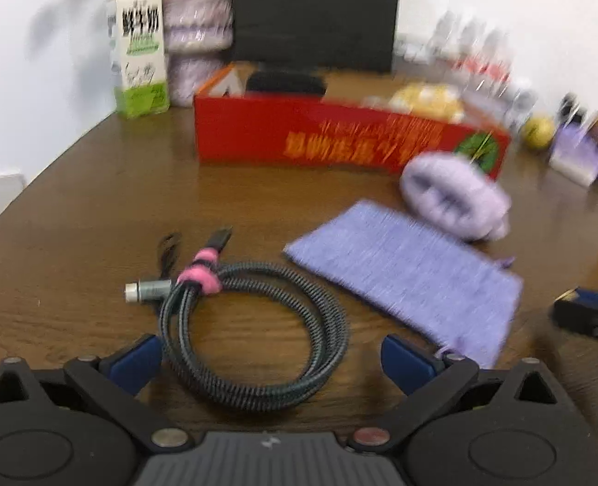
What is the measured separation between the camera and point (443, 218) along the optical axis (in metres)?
0.244

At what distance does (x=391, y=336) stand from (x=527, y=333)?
11.7cm

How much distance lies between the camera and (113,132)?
40.8cm

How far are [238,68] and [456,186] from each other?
379mm

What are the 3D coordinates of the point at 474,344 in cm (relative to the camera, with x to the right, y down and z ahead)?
(9.5, 5.3, 16.2)

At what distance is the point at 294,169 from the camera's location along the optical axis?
32.9cm

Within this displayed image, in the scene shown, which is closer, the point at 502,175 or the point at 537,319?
the point at 537,319

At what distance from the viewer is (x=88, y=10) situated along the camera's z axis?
0.464m

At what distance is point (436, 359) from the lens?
105 millimetres

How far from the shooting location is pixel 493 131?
30.0cm

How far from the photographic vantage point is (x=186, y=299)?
16.1 centimetres

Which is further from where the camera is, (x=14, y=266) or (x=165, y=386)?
(x=14, y=266)

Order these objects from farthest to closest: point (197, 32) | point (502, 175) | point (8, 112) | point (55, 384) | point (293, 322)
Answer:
point (8, 112), point (197, 32), point (502, 175), point (293, 322), point (55, 384)

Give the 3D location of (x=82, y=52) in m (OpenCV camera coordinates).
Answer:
(-0.425, -0.391, 0.512)

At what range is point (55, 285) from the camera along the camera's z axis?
0.584 feet

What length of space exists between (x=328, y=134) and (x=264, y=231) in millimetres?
125

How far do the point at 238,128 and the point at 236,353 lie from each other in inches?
8.55

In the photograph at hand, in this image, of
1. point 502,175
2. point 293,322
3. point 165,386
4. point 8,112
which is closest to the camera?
point 165,386

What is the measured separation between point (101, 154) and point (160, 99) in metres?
0.186

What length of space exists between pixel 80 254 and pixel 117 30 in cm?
37.3

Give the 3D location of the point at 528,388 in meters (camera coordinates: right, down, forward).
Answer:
(0.069, 0.042, 0.079)

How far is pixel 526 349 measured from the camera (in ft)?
0.552

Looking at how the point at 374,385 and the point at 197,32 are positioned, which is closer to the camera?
the point at 374,385
